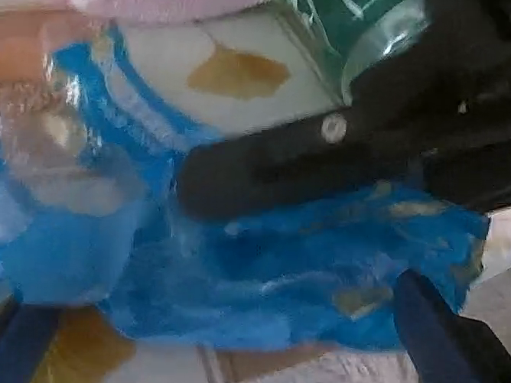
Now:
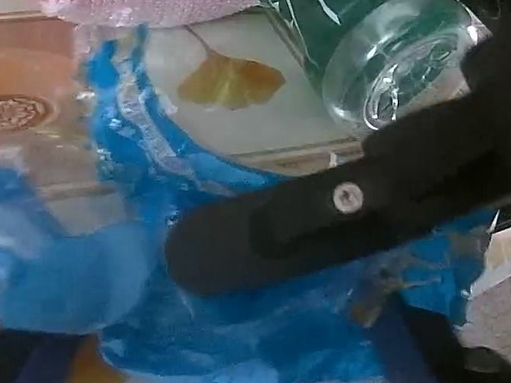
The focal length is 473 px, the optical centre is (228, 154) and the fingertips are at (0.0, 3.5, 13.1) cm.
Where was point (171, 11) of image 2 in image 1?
[188, 5]
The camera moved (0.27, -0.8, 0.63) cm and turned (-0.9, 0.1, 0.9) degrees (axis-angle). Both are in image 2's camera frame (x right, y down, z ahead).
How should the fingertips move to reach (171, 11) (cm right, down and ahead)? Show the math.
Same point in image 1: (188, 5)
Lens distortion: too large to triangulate
Depth by eye ≈ 20.4 cm
Right of the camera ≈ -2.6 cm
Down from the camera ≈ -6.4 cm
From the fingertips = (right, down, depth) − fingertips = (-2.6, -6.4, 20.4) − (0.0, 3.5, 13.1) = (-2.6, -9.9, 7.3) cm
Is that point where the fingertips would close? no
